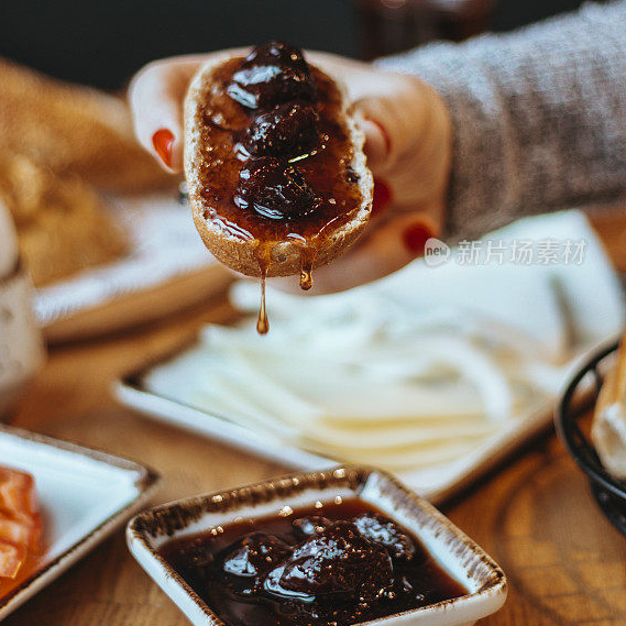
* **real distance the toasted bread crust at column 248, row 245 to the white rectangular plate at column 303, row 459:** 0.140m
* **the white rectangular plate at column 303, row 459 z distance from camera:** 0.568m
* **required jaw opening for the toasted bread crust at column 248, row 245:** 0.065m
